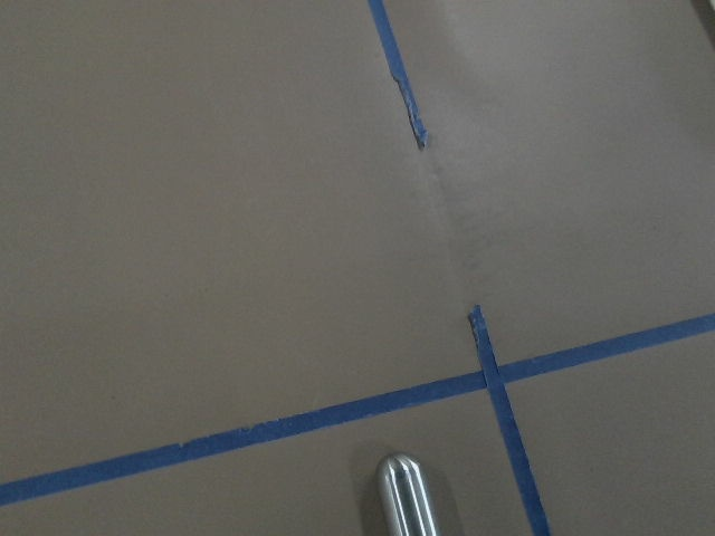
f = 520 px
point column 638, row 421 further than 600 mm from cam
Reply YES or NO.
NO.
What distance is point column 245, row 111 from the camera at?
316 mm.
How far off is point column 358, row 135 from whoever took this picture?
320 mm.
